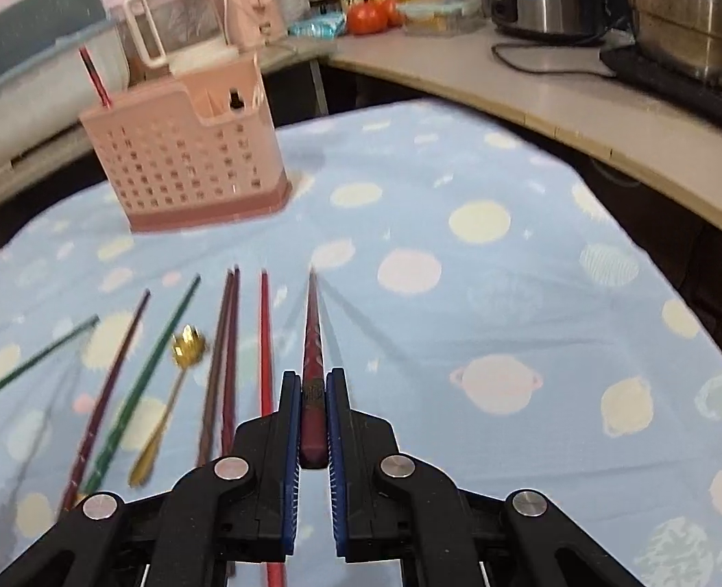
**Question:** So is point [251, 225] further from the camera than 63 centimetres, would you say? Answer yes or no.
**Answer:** No

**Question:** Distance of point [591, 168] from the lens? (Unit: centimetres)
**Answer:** About 40.4 centimetres

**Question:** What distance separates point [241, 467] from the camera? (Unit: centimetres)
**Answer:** About 7.1 centimetres

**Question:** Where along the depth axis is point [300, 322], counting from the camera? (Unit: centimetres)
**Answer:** About 29.2 centimetres

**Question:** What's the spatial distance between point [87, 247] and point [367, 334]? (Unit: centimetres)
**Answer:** About 35.8 centimetres

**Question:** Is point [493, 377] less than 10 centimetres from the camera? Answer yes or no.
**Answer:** No

